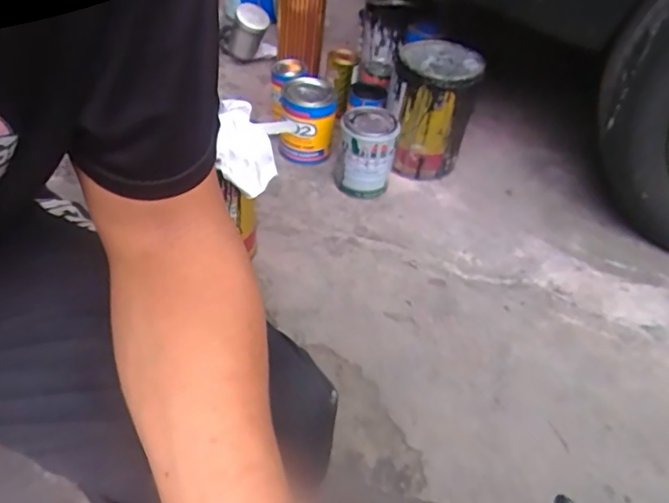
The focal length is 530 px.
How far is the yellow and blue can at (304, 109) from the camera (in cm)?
102.5
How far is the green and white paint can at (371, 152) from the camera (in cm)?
96.2
